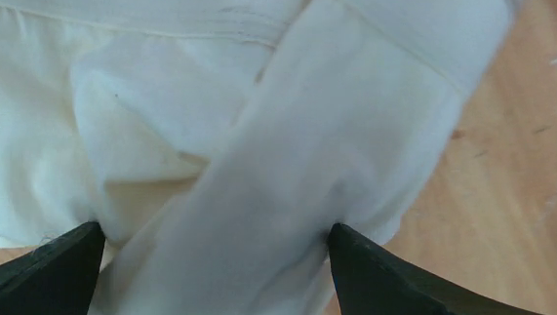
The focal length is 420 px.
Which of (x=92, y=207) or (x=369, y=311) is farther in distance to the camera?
(x=92, y=207)

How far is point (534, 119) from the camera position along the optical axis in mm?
189

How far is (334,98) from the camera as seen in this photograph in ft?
0.444

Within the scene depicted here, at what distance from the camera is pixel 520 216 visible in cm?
20.3

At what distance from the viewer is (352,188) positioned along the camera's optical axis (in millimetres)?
142

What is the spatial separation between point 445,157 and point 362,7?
0.269ft

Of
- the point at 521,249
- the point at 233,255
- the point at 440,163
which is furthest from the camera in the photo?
the point at 521,249

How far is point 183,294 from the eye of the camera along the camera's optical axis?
0.420 feet

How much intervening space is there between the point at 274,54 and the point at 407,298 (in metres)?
0.082

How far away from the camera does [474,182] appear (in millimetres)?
192

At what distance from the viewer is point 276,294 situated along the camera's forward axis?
14.2 centimetres

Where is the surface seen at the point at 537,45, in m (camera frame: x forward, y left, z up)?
(0.179, -0.101, 0.044)

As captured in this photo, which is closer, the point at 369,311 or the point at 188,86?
the point at 369,311

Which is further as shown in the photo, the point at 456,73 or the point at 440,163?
the point at 440,163

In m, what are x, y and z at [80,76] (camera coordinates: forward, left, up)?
(0.128, 0.063, 0.026)

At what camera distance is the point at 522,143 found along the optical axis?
19.1cm

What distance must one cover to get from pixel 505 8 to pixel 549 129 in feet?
0.255

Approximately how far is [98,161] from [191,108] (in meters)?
0.035

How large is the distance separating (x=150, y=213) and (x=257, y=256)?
0.039m

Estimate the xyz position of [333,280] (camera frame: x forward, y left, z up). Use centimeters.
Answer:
(15.0, -1.9, -4.4)

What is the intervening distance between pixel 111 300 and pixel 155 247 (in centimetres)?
2.5

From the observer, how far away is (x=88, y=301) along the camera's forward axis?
0.414ft

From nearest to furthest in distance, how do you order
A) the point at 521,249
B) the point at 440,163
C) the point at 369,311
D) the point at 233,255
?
the point at 369,311 < the point at 233,255 < the point at 440,163 < the point at 521,249
